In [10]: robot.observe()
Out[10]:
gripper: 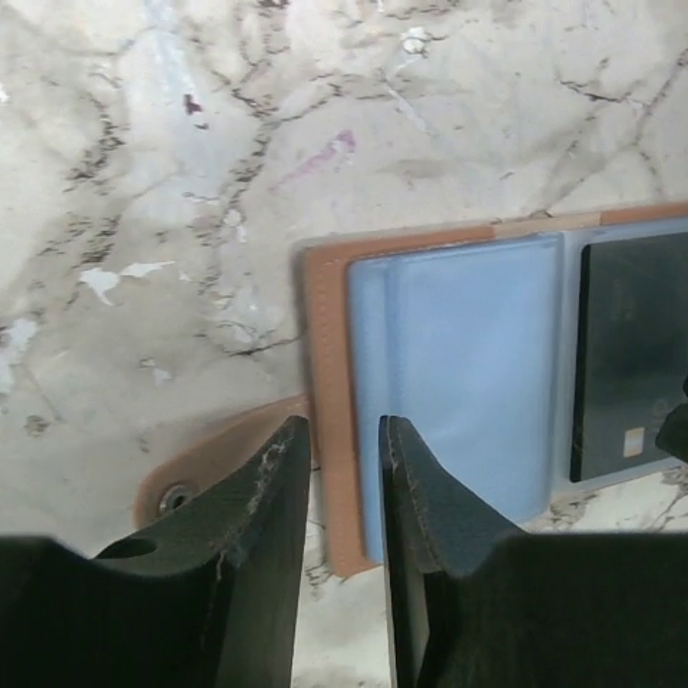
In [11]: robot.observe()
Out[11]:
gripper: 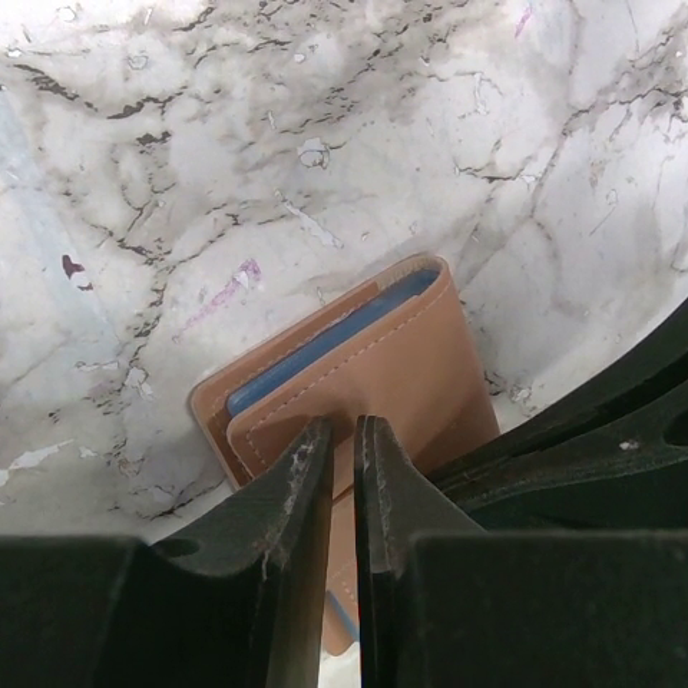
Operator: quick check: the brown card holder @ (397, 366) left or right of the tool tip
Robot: right
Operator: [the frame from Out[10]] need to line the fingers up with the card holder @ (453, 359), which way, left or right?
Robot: right
